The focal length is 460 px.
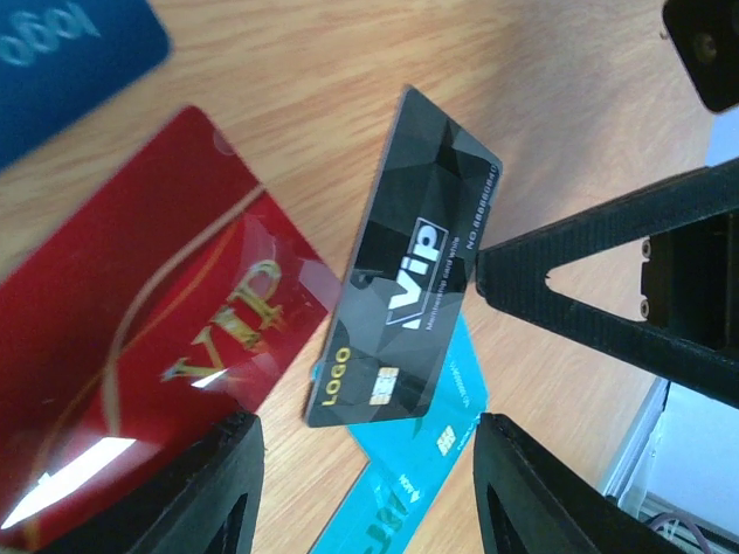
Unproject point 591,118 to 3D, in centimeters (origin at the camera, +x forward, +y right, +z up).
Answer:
(19.4, 9.4, 6.7)

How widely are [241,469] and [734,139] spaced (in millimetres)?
522

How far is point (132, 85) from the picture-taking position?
0.217 feet

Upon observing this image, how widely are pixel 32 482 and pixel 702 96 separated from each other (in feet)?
0.660

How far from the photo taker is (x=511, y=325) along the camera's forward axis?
188 mm

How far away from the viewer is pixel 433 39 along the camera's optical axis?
0.361 feet

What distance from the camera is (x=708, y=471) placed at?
25.14 inches

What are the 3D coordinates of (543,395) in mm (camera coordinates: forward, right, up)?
(240, 91, -62)

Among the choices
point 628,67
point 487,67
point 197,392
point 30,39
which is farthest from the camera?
point 628,67

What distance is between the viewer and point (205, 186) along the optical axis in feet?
0.255

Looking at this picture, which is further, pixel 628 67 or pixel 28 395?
pixel 628 67

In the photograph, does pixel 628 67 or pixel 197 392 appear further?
pixel 628 67

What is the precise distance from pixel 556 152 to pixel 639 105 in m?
0.099

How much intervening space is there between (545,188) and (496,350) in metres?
0.066

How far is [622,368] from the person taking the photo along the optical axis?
14.73 inches

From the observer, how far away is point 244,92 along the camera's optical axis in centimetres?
7.9

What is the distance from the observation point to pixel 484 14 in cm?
12.2

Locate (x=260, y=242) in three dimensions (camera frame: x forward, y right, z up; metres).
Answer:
(0.089, -0.021, 0.007)

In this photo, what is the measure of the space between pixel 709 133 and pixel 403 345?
0.406m

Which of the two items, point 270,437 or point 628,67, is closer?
point 270,437

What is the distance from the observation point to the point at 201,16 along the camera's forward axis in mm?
71

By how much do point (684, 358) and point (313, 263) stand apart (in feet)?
0.290

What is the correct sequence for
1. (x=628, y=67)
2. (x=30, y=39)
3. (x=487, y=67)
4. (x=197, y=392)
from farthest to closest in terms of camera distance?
1. (x=628, y=67)
2. (x=487, y=67)
3. (x=197, y=392)
4. (x=30, y=39)
